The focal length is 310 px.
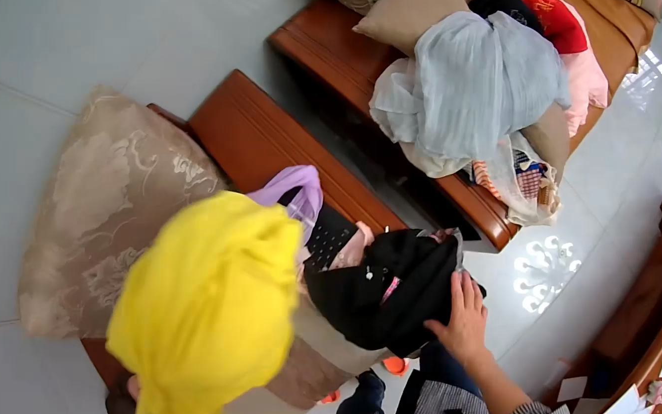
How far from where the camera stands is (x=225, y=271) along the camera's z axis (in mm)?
286

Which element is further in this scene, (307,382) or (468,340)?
(307,382)

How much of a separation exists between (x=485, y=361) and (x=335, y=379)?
0.51 m

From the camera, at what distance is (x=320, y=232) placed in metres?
0.59

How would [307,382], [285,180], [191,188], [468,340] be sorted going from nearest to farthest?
[468,340]
[285,180]
[191,188]
[307,382]

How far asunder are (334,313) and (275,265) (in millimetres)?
237

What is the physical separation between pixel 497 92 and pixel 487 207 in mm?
224

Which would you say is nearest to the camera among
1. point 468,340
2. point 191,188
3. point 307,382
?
point 468,340

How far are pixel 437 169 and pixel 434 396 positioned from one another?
1.425 ft

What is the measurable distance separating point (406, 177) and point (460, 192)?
38.5cm

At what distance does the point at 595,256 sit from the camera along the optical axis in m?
0.92

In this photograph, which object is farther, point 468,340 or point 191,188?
point 191,188

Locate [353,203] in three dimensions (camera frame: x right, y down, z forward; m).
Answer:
(0.044, -0.008, 0.591)

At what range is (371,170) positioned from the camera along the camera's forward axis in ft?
4.13

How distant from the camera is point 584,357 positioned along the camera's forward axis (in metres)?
0.84

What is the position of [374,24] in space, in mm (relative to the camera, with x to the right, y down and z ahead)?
(73, -333, 484)

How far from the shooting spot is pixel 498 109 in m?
0.45

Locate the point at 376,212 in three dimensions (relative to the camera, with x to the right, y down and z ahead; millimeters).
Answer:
(86, 10, 581)

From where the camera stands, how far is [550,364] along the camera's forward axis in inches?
36.67

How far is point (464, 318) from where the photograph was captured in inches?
17.02

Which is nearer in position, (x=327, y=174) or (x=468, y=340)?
(x=468, y=340)

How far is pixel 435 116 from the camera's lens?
1.605 ft

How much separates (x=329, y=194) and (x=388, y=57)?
0.39 metres
